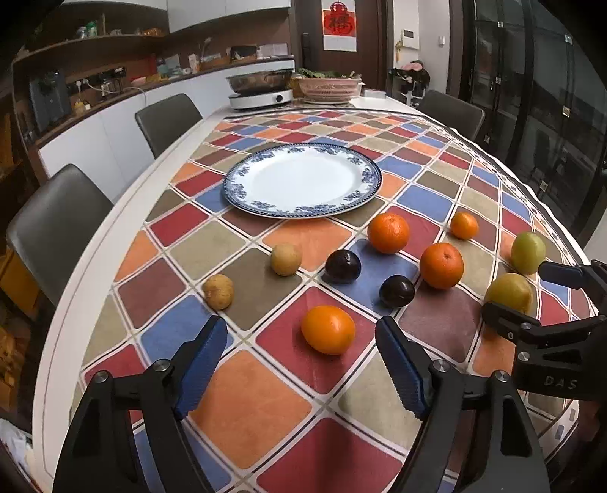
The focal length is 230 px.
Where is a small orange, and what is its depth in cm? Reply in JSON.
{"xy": [329, 329], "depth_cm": 14.0}
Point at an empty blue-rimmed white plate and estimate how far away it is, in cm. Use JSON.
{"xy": [242, 197], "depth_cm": 27.0}
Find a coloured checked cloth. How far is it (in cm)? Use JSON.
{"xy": [265, 409], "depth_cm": 12.6}
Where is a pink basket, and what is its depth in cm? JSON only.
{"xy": [327, 88], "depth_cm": 64.0}
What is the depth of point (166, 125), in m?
0.693
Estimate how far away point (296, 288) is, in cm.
19.1
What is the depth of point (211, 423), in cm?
11.8
